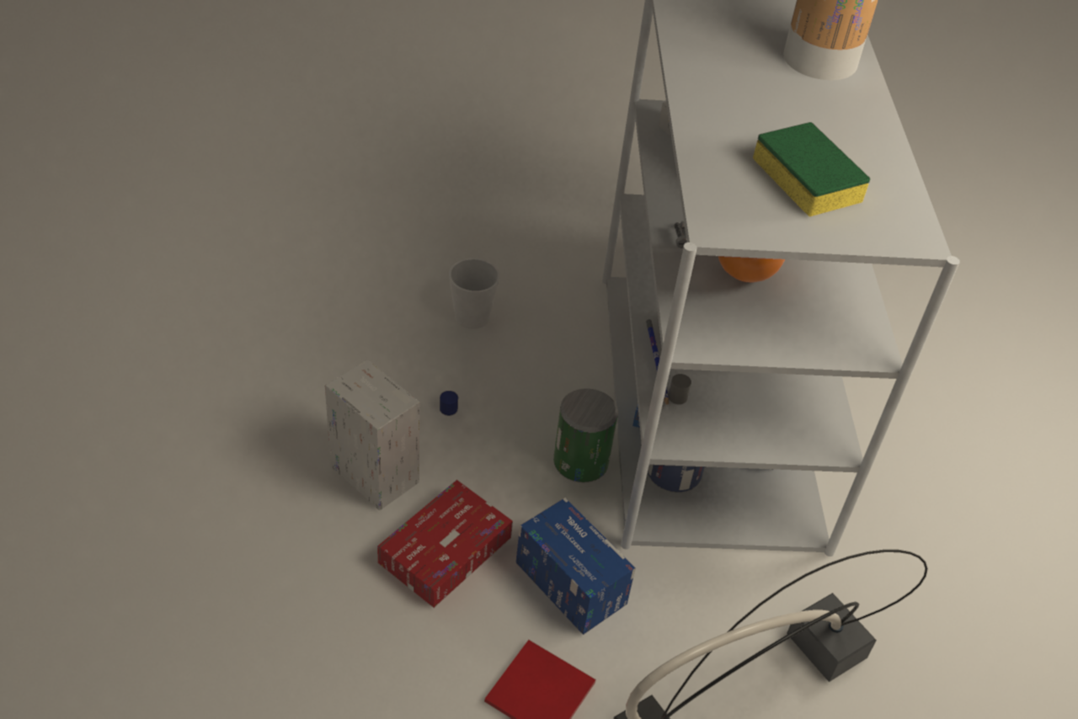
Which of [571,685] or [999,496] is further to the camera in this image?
[999,496]

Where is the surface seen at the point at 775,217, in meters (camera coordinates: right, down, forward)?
(0.237, -0.143, 1.216)

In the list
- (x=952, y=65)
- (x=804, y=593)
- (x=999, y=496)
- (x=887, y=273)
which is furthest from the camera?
(x=952, y=65)

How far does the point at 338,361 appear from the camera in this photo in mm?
1710

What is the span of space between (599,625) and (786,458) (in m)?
0.297

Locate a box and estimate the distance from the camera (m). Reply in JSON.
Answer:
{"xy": [574, 565], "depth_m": 1.405}

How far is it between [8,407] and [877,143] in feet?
3.776

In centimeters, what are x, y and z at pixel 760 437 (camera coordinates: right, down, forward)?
(26.3, 9.3, 144.1)

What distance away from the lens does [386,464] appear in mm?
1481

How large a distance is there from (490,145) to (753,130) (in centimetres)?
84.7

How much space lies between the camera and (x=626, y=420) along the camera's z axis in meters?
1.661

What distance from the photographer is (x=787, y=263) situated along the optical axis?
141.8 cm

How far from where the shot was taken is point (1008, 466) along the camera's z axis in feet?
5.476

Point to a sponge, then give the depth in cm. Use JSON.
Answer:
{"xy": [811, 168], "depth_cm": 122.5}

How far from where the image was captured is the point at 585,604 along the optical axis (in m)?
1.389

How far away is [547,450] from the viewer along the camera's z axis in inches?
63.97

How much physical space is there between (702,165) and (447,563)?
21.86 inches

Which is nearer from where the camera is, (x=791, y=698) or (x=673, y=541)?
(x=791, y=698)

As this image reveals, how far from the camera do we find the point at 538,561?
4.729 ft
